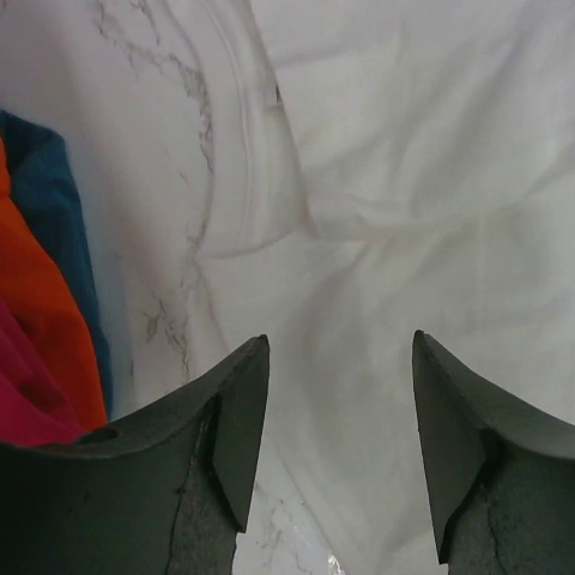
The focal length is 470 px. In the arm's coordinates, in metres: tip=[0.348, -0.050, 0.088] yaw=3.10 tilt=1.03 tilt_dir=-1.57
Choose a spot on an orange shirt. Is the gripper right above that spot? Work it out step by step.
Orange shirt: at (24, 274)
Going straight down, the gripper lands at: (352, 351)
Error right in the picture ≈ -0.125 m
Error up in the picture ≈ 0.030 m
Picture right, in the arm's axes = (cos(yaw), sin(yaw)) = (cos(3.10), sin(3.10)) = (-0.999, 0.042)
Picture up, in the arm's axes = (-sin(yaw), cos(yaw)) = (-0.042, -0.999)
Move = error right × picture right + error up × picture up = -0.125 × (-0.999, 0.042) + 0.030 × (-0.042, -0.999) = (0.124, -0.035) m
Goal = tip + move = (0.348, -0.050) + (0.124, -0.035) = (0.472, -0.085) m
Distance to move = √(0.124² + (-0.035)²) = 0.129 m
Lined up (within 0.02 m)? 0.129 ≥ 0.02, so no
